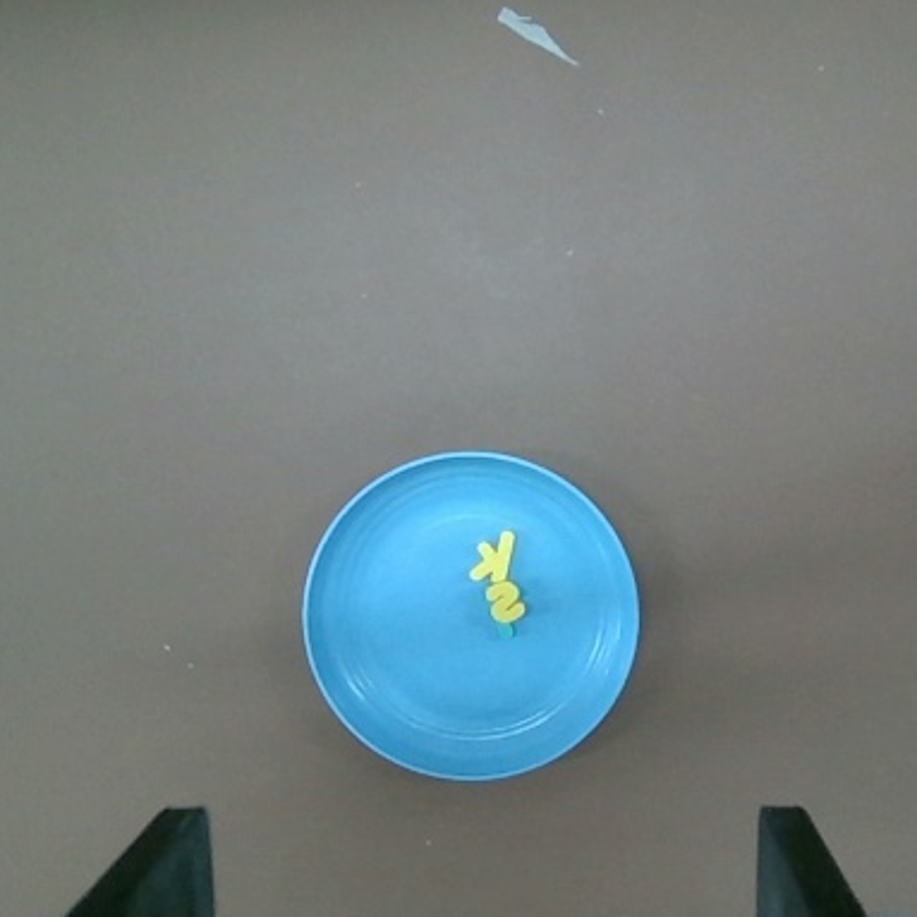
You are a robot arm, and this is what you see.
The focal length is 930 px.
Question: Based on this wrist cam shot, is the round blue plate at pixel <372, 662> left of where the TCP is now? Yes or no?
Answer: yes

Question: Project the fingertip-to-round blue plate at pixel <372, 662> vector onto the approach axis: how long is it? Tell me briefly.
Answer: 39.2 cm in the pointing direction.

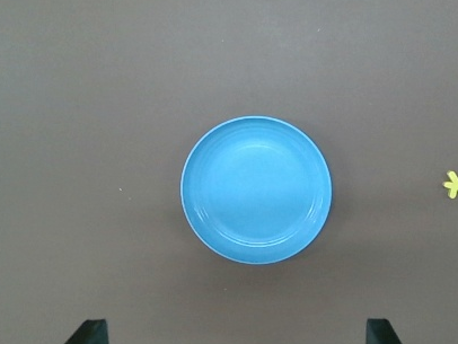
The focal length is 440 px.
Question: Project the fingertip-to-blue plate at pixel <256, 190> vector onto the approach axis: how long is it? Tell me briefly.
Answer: 42.8 cm in the pointing direction.

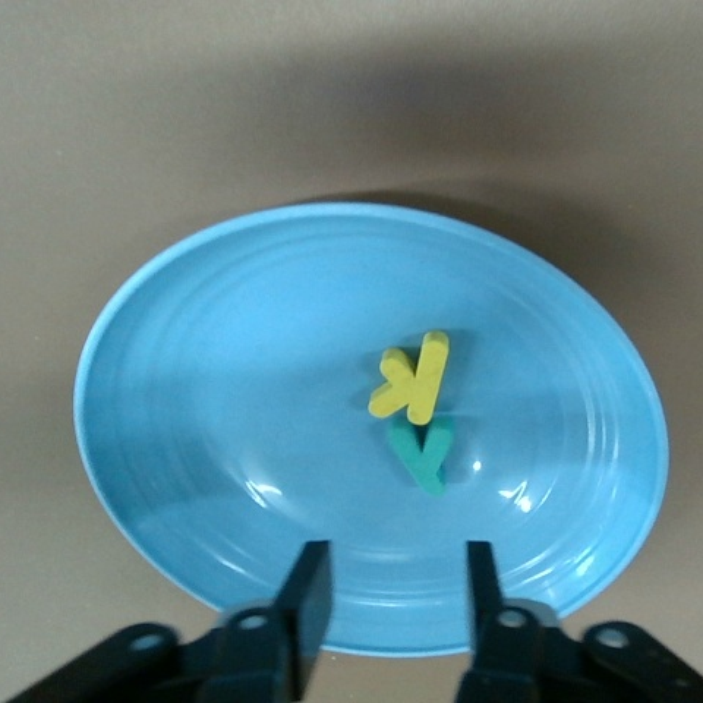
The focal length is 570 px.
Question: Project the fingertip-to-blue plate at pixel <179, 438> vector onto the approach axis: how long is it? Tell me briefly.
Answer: 4.4 cm in the pointing direction.

